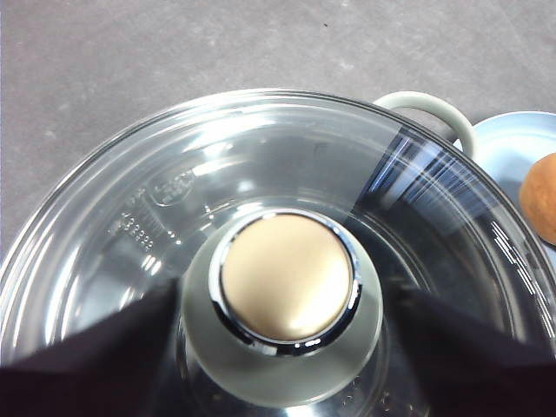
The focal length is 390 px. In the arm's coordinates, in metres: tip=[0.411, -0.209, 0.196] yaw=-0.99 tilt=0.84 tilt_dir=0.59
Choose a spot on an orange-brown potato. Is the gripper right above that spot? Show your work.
Orange-brown potato: pixel (537, 193)
Going straight down, the gripper lands at: (284, 288)
Offset right in the image: about 0.193 m
Offset up in the image: about 0.113 m
Image right, in the arm's axes = (cos(yaw), sin(yaw)) = (cos(-0.99), sin(-0.99)) = (0.549, -0.836)
Image up, in the arm's axes = (-sin(yaw), cos(yaw)) = (0.836, 0.549)
Move = offset right * image right + offset up * image up = 0.193 * (0.549, -0.836) + 0.113 * (0.836, 0.549) = (0.200, -0.099) m
Target = tip + move = (0.411, -0.209) + (0.200, -0.099) = (0.611, -0.308) m
Length of the move = sqrt(0.200^2 + (-0.099)^2) = 0.223 m
Lined up (within 0.02 m)? 0.223 >= 0.02, so no
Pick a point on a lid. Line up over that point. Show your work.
Lid: pixel (126, 221)
Going straight down, the gripper lands at: (284, 288)
Offset right in the image: about -0.081 m
Offset up in the image: about 0.051 m
Image right, in the arm's axes = (cos(yaw), sin(yaw)) = (cos(-0.99), sin(-0.99)) = (0.549, -0.836)
Image up, in the arm's axes = (-sin(yaw), cos(yaw)) = (0.836, 0.549)
Move = offset right * image right + offset up * image up = -0.081 * (0.549, -0.836) + 0.051 * (0.836, 0.549) = (-0.002, 0.096) m
Target = tip + move = (0.411, -0.209) + (-0.002, 0.096) = (0.409, -0.113) m
Length of the move = sqrt((-0.002)^2 + 0.096^2) = 0.096 m
Lined up before the move (within 0.02 m)? 0.096 >= 0.02, so no
